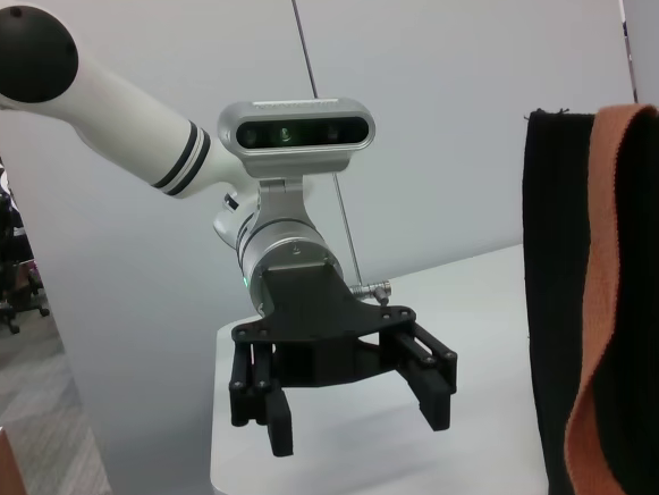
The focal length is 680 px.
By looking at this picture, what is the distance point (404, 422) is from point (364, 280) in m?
0.449

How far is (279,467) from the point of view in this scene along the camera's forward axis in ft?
1.582

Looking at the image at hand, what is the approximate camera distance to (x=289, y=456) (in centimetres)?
49.1

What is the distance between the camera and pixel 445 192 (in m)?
0.934

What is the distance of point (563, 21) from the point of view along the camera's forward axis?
35.70 inches

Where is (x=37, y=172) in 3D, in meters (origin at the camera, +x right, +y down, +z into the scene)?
(-0.361, -0.094, 0.861)

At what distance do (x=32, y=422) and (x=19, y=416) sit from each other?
13.0 cm

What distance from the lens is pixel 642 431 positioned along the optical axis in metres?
0.261

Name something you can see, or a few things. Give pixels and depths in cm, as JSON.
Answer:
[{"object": "bag", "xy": [555, 309], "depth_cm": 33.0}]

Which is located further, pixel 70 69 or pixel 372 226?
pixel 372 226

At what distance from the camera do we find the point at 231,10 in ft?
2.768

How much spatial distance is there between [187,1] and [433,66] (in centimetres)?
31.9

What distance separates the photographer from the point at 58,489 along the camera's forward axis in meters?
2.038

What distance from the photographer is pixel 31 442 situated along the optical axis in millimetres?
2421

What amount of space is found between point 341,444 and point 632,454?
0.852 feet

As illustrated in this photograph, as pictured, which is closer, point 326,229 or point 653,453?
point 653,453

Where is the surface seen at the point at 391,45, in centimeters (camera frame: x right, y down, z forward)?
(8.0, -25.9, 88.1)

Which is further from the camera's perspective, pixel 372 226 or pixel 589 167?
pixel 372 226
